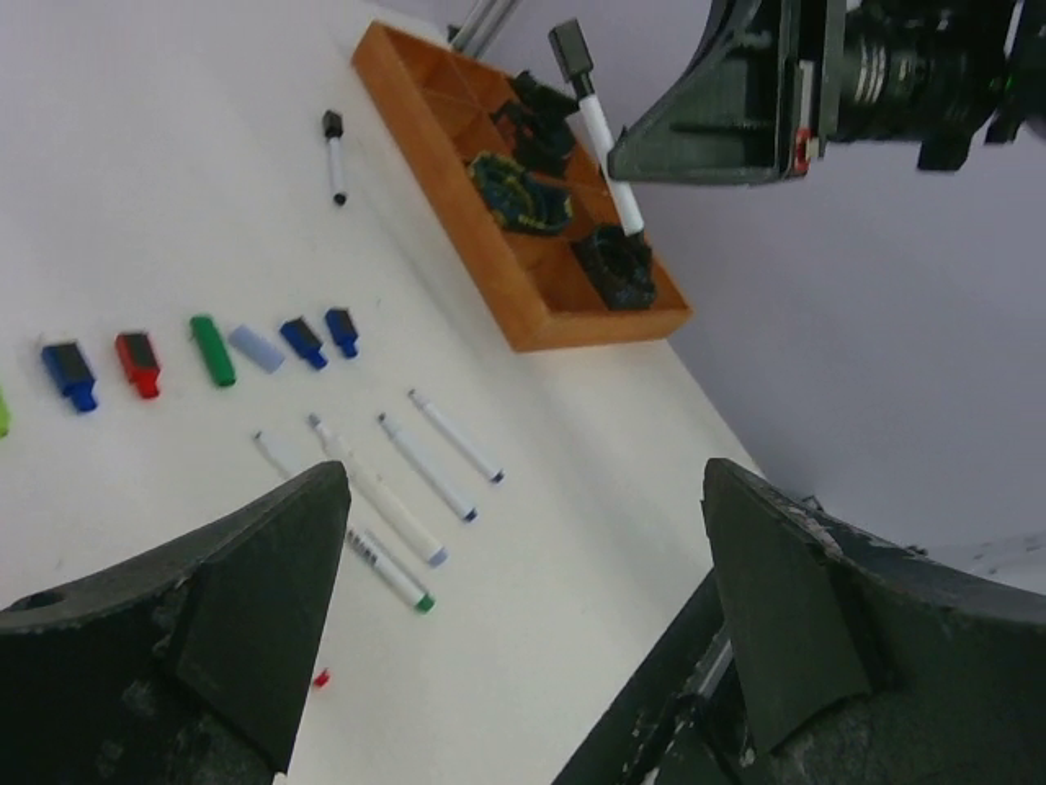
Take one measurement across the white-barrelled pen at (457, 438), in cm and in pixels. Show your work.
Real size ≈ 8.5 cm
Endpoints: (409, 391), (501, 480)
Size in the image = √((501 - 409)² + (480 - 391)²) = 128 px
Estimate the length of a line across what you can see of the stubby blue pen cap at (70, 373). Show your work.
Real size ≈ 3.4 cm
Endpoints: (55, 344), (91, 410)
Size in the image = √((91 - 55)² + (410 - 344)²) = 75 px
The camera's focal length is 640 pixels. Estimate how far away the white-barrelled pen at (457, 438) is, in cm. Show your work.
Depth = focal length · real size / size in the image = 640 · 8.5 / 128 = 42.5 cm
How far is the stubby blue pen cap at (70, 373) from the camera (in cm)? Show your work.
Depth = focal length · real size / size in the image = 640 · 3.4 / 75 = 29.0 cm
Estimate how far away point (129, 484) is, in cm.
28.4
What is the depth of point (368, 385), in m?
0.408
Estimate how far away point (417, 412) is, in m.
0.422
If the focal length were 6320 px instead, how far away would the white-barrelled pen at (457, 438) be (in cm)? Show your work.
Depth = focal length · real size / size in the image = 6320 · 8.5 / 128 = 419.7 cm
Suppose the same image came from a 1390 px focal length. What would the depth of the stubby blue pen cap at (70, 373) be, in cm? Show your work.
Depth = focal length · real size / size in the image = 1390 · 3.4 / 75 = 63.0 cm
